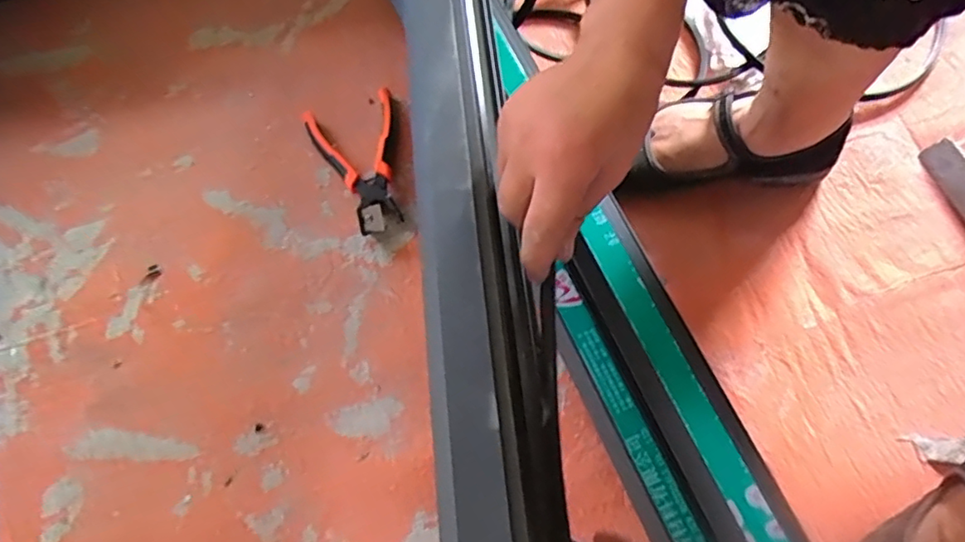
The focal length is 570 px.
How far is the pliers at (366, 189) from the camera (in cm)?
56.5
